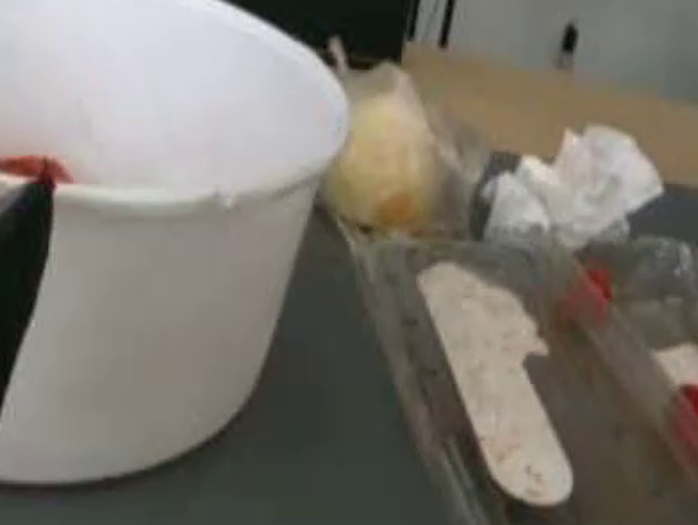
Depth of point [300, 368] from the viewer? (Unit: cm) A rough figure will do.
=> about 38 centimetres
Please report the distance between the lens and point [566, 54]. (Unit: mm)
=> about 3447 millimetres
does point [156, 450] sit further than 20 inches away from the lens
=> no
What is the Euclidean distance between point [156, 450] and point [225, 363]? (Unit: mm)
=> about 33 millimetres
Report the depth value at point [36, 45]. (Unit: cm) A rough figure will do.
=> about 42 centimetres
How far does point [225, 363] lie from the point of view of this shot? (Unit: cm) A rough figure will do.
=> about 31 centimetres
